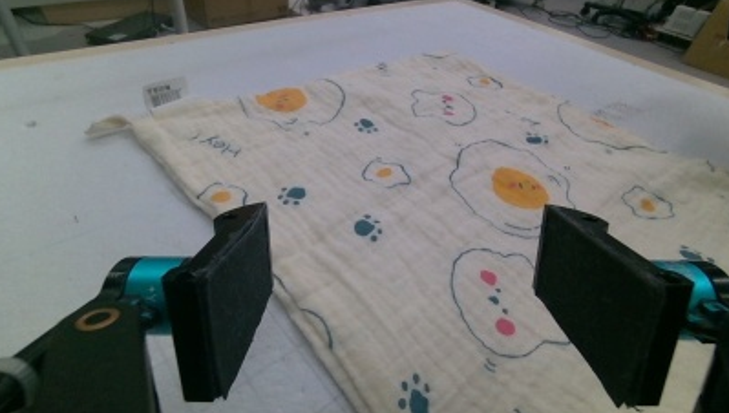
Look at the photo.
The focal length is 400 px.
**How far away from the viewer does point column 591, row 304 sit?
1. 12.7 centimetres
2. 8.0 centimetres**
2. 8.0 centimetres

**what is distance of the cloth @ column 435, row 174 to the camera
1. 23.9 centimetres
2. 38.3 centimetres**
1. 23.9 centimetres

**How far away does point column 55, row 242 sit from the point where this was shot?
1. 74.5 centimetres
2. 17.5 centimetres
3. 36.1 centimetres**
2. 17.5 centimetres

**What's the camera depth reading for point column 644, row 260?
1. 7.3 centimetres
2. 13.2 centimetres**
1. 7.3 centimetres

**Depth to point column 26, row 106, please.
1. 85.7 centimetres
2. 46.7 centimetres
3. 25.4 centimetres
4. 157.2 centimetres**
3. 25.4 centimetres

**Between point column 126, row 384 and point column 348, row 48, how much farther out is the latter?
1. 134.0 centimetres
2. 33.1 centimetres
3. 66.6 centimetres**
2. 33.1 centimetres

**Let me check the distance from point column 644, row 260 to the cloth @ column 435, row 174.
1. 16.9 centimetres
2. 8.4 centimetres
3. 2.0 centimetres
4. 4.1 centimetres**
1. 16.9 centimetres

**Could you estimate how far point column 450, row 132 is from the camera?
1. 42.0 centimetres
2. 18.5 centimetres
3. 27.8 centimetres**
3. 27.8 centimetres

